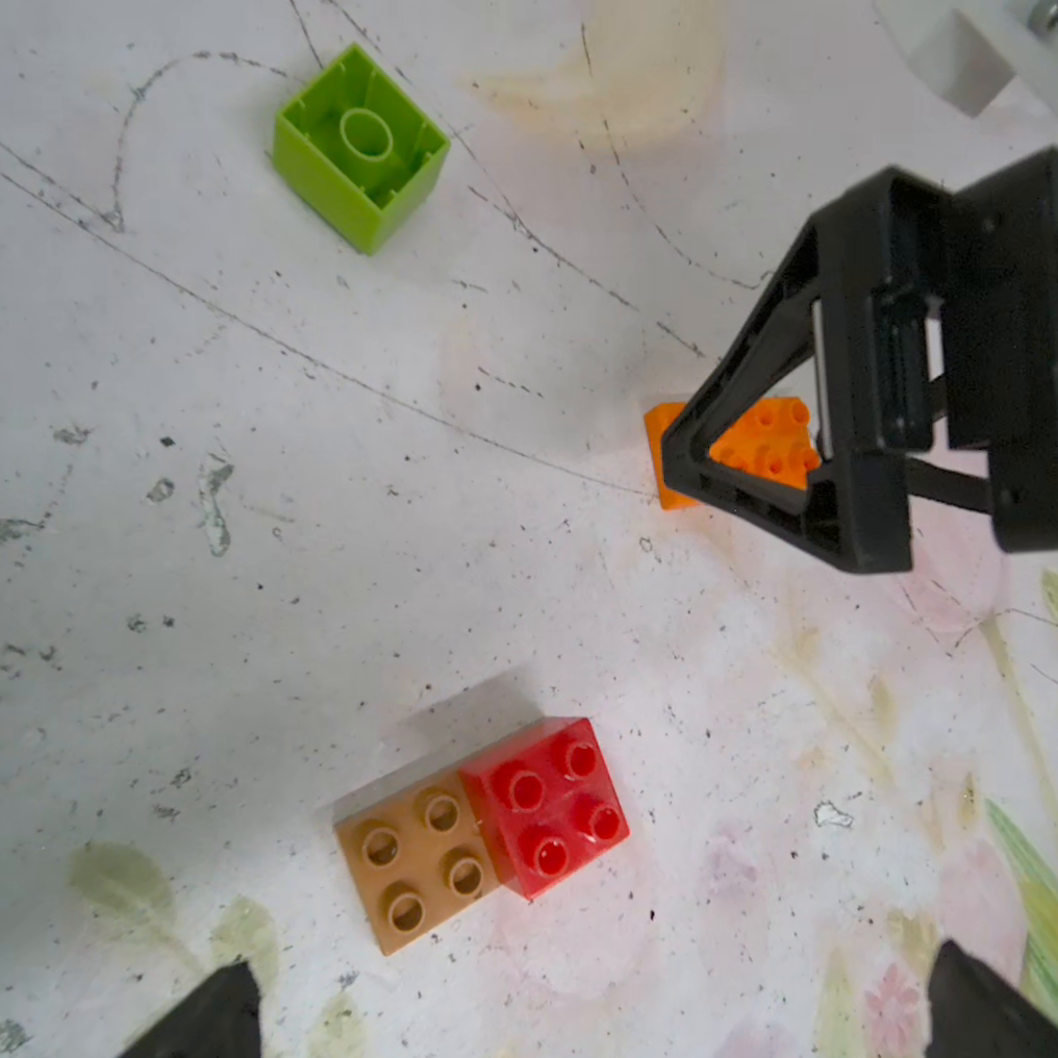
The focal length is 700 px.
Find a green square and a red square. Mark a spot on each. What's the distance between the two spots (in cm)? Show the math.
Green square: pixel (359, 153), depth ~ 17.9 cm
Red square: pixel (540, 787), depth ~ 16.9 cm
Gap across the image ~ 15.6 cm
Depth gap = 17.9 - 16.9 = 1.0 cm
Total distance = sqrt(gap across the image**2 + depth gap**2) = sqrt(15.6**2 + 1.0**2) = 15.6 cm
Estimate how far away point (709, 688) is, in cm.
23.5
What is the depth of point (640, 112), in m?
0.252
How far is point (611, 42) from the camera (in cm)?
25.0
